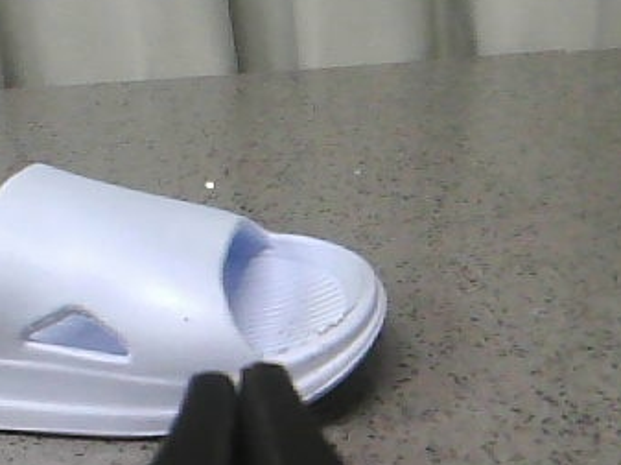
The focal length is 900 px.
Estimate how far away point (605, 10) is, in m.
0.608
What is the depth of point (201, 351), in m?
0.253
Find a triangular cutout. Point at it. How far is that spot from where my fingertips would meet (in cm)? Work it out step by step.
Where the fingertips would meet: pixel (246, 434), depth ≈ 11.7 cm
Triangular cutout: pixel (78, 329), depth ≈ 26.4 cm
Ahead = object depth − fingertip depth = 26.4 − 11.7 = 14.7 cm
Right of the fingertips ≈ -4.8 cm
Down from the fingertips ≈ 0.9 cm
Total distance = √(ahead² + right² + down²) = √(14.7² + (-4.8)² + 0.9²) = 15.5 cm
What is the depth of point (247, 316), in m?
0.290
